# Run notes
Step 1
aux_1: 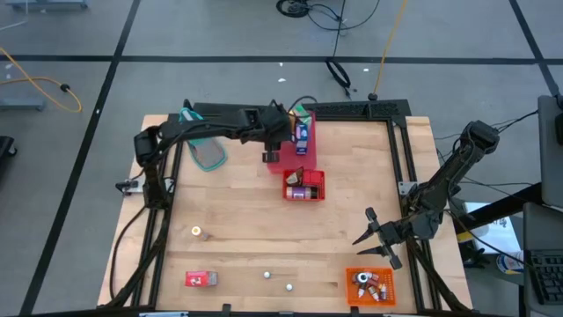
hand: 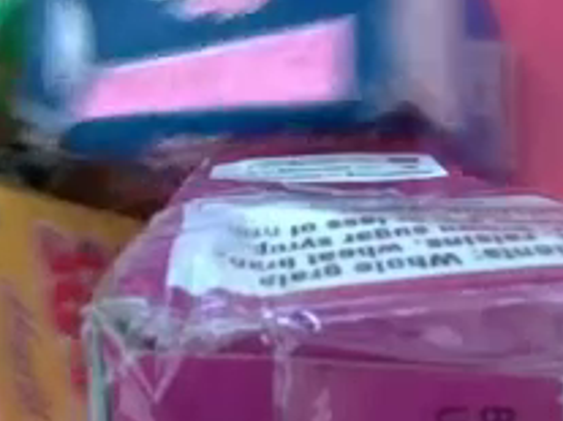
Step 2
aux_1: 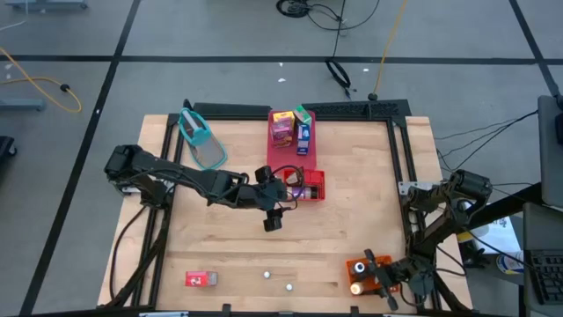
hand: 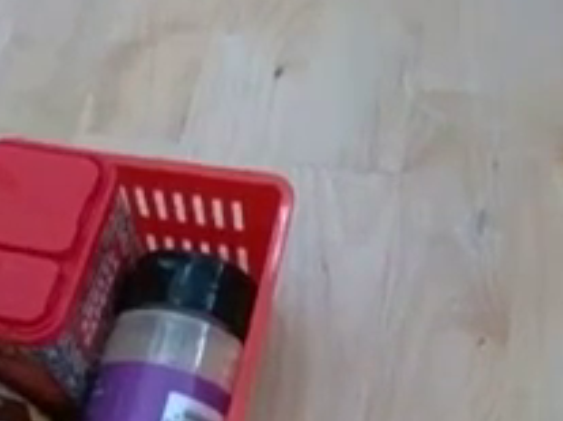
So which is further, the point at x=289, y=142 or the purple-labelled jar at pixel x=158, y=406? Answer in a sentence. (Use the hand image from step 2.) The more distant is the point at x=289, y=142.
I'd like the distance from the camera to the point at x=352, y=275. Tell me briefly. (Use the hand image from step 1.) 62 mm or so.
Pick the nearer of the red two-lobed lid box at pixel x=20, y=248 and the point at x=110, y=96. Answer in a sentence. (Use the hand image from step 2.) The red two-lobed lid box at pixel x=20, y=248 is the nearer one.
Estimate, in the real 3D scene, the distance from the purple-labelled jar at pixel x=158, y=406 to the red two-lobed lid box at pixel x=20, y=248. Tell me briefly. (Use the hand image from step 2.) ~63 mm
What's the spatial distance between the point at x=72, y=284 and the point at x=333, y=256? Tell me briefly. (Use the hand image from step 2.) Roughly 122 mm.
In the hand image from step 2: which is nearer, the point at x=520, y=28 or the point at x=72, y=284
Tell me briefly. Should be the point at x=72, y=284.
